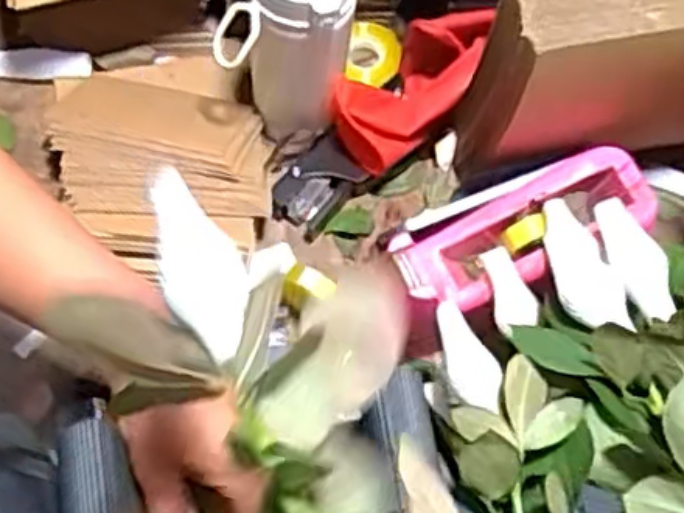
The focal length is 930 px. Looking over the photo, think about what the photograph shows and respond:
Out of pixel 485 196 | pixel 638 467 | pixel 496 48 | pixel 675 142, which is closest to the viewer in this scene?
pixel 638 467

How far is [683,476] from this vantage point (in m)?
0.49

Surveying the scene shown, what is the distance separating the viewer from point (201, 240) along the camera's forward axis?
0.39 metres

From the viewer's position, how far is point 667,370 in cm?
52.1

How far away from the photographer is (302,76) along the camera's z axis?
29.31 inches

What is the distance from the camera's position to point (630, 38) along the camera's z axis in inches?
22.08

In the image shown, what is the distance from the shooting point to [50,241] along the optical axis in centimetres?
48.8

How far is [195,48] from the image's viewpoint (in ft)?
2.56

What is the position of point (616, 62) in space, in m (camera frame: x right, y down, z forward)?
(0.172, -0.121, 0.587)

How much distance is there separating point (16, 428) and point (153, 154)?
245 mm

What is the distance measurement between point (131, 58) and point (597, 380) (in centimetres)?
47.0

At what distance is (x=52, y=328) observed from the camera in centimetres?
49.0

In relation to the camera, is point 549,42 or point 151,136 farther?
point 151,136

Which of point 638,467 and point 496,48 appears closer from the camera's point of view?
point 638,467

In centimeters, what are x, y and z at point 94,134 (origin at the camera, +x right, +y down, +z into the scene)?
(-18.4, -9.0, 69.0)

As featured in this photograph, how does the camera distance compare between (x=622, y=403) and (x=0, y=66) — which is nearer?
(x=622, y=403)

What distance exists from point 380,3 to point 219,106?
0.16 meters

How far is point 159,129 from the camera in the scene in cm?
69.2

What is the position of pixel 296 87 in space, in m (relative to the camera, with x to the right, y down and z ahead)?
(-0.037, -0.136, 0.753)

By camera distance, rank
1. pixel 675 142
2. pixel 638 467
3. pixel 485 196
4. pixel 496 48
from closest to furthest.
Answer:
pixel 638 467, pixel 496 48, pixel 485 196, pixel 675 142

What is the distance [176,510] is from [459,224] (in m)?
0.27

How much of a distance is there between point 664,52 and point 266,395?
0.37 metres

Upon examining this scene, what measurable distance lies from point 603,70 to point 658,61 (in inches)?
1.32
